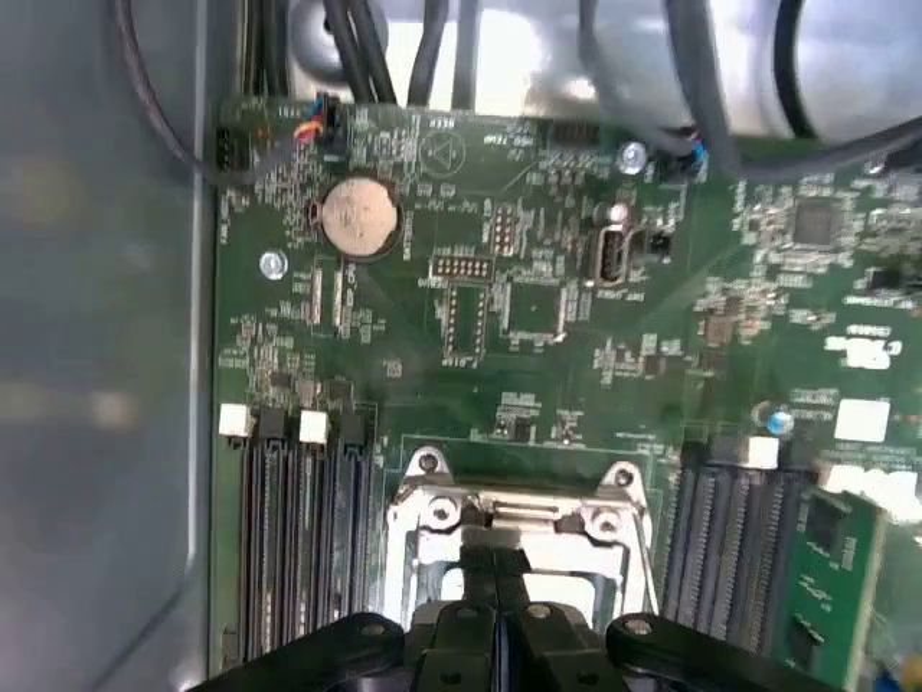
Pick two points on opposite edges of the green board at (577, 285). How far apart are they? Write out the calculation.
True size ~ 9.9 cm
Endpoints: (550, 485), (598, 131)
Apparent size = sqrt((598 - 550)**2 + (485 - 131)**2) = 357 px
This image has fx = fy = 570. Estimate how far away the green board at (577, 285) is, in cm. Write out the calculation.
Distance = focal length * true size / apparent size = 570 * 9.9 / 357 = 15.8 cm
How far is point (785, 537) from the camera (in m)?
0.162
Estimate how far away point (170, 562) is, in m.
0.152
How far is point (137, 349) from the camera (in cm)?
12.9
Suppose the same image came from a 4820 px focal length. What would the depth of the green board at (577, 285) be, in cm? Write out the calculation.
Distance = focal length * true size / apparent size = 4820 * 9.9 / 357 = 133.7 cm
